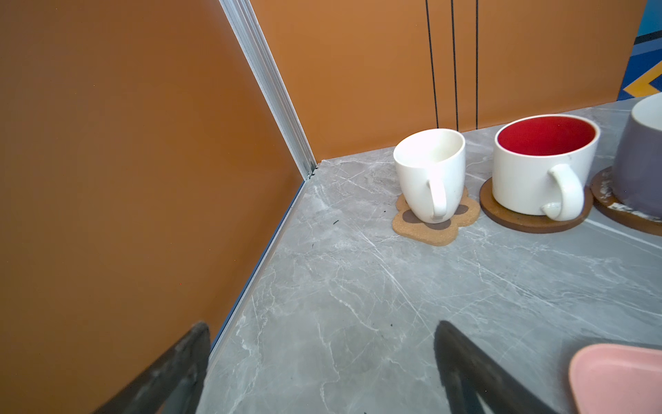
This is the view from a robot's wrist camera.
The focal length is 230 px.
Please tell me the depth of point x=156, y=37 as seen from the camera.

336 mm

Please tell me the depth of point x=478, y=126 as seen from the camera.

493 mm

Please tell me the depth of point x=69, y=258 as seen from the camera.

235 mm

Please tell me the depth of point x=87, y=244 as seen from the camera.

249 mm

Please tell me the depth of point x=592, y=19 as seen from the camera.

355 mm

